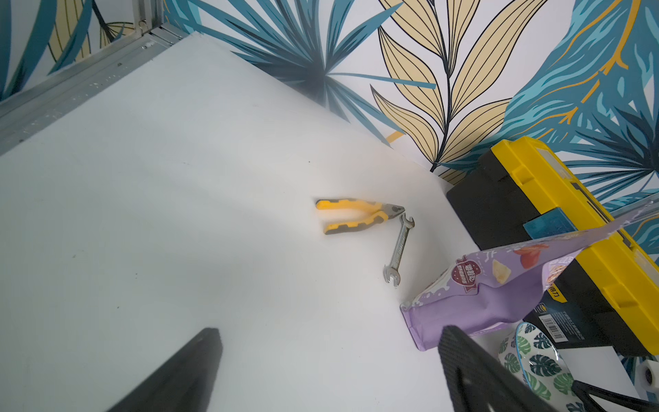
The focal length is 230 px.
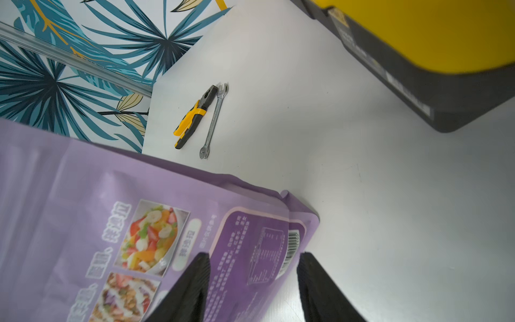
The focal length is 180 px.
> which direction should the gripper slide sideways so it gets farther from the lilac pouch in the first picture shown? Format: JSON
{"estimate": "left"}
